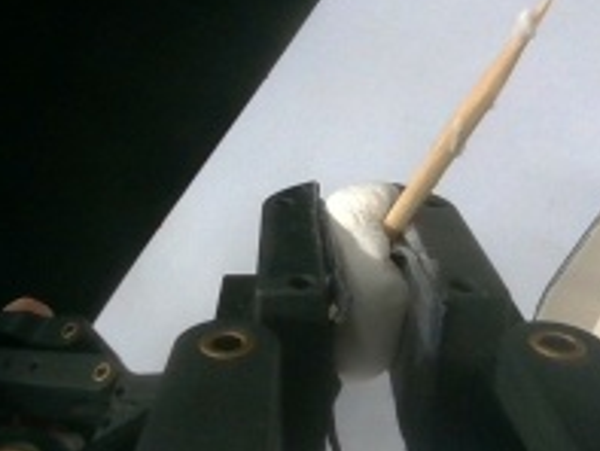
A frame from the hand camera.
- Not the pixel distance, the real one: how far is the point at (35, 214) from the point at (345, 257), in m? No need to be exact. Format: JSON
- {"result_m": 0.98}
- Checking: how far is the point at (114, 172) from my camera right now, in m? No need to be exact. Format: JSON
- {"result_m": 0.99}
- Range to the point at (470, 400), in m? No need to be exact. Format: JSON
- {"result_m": 0.08}
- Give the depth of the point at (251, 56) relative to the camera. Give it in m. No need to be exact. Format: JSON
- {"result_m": 0.97}
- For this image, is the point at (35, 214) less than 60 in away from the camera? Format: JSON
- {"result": true}
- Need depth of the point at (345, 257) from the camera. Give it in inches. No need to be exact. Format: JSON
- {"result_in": 4}
